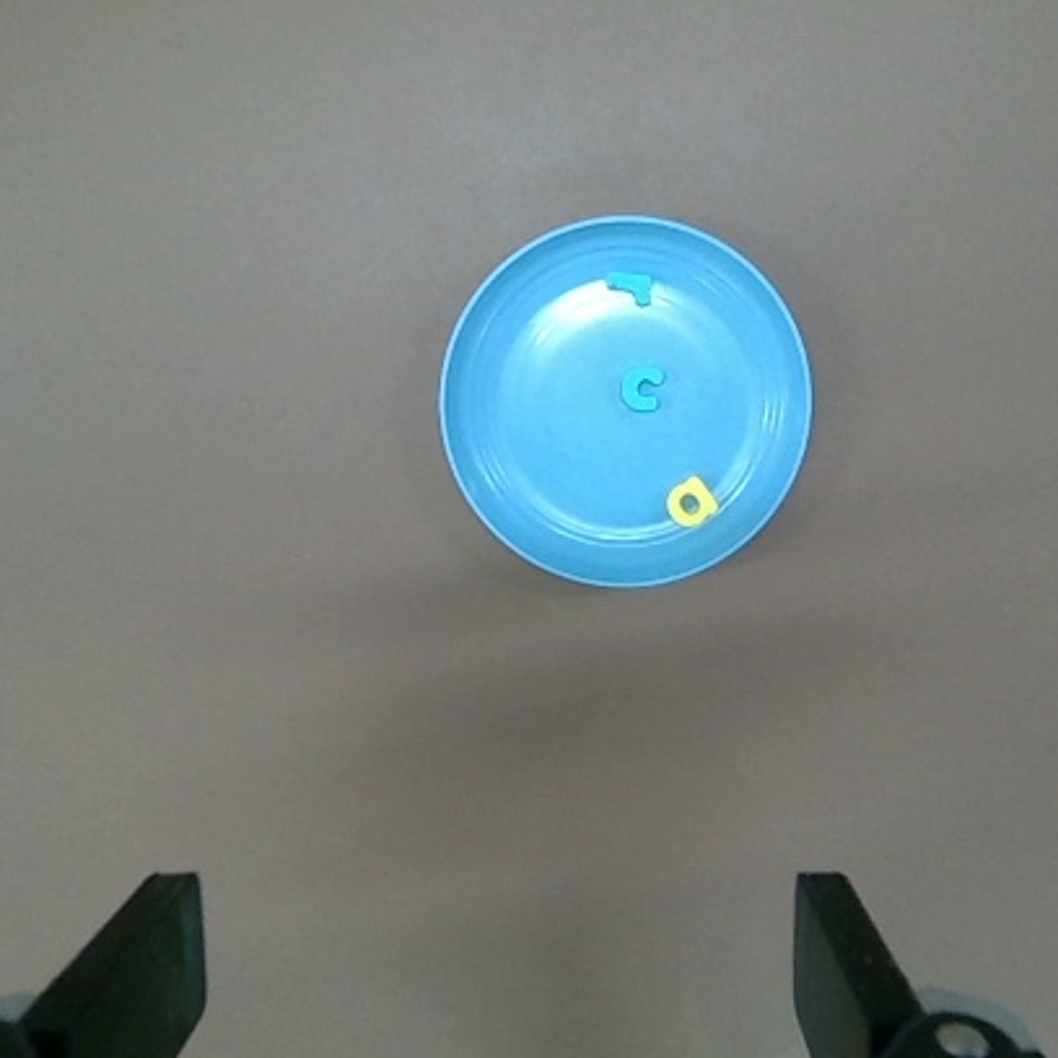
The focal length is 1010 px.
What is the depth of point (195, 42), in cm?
52.7
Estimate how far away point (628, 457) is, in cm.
55.8
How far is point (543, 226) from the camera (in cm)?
54.3
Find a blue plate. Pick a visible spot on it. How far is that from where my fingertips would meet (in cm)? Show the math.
Where the fingertips would meet: pixel (502, 894), depth ≈ 16.4 cm
Blue plate: pixel (623, 366), depth ≈ 54.9 cm
Ahead = object depth - fingertip depth = 54.9 - 16.4 = 38.5 cm
Right of the fingertips ≈ 4.2 cm
Down from the fingertips ≈ -14.3 cm
Total distance = sqrt(ahead^2 + right^2 + down^2) = sqrt(38.5^2 + 4.2^2 + (-14.3)^2) = 41.3 cm
